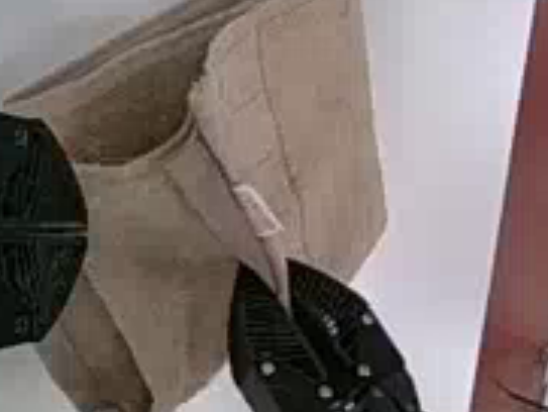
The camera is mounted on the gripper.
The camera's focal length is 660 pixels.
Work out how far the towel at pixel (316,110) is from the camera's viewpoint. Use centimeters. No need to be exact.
33 centimeters
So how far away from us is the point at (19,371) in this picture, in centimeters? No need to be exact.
33 centimeters
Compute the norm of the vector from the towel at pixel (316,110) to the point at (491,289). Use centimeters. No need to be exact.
262 centimeters
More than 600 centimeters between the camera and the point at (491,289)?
no
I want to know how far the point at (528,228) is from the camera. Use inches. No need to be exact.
110 inches
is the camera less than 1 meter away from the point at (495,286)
no
